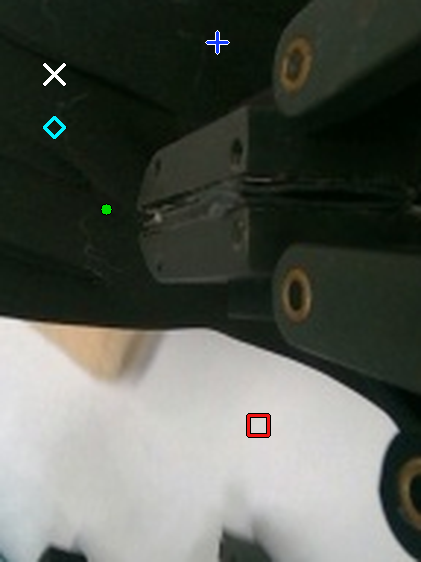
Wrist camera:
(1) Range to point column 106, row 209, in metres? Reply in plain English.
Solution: From where the picture was taken, point column 106, row 209 is about 0.161 meters away.
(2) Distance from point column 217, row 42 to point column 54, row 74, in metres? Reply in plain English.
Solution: A straight line from point column 54, row 74 to point column 217, row 42 would be 0.039 meters long.
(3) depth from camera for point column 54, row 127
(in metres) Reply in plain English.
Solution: From the viewpoint of this photo, point column 54, row 127 is 0.148 meters away.
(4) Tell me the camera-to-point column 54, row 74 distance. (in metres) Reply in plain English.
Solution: Point column 54, row 74 appears at a camera distance of 0.145 meters.
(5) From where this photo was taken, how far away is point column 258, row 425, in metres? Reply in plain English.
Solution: The camera is separated from point column 258, row 425 by 0.228 meters.
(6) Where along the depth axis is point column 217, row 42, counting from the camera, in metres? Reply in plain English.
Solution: Relative to the camera, point column 217, row 42 sits at a depth of 0.137 meters.
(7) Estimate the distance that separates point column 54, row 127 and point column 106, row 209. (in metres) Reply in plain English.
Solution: The distance of point column 54, row 127 from point column 106, row 209 is about 0.025 meters.
